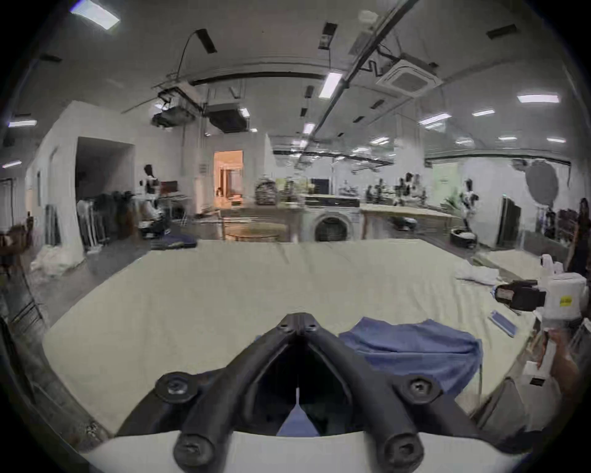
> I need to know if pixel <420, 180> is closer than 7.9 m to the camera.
yes
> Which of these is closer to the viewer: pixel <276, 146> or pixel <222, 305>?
pixel <222, 305>
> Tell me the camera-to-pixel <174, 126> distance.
approximately 4.42 m
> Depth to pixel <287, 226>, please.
approximately 2.09 m
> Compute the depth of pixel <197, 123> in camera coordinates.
approximately 4.71 m
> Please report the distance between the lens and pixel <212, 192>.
approximately 6.10 m
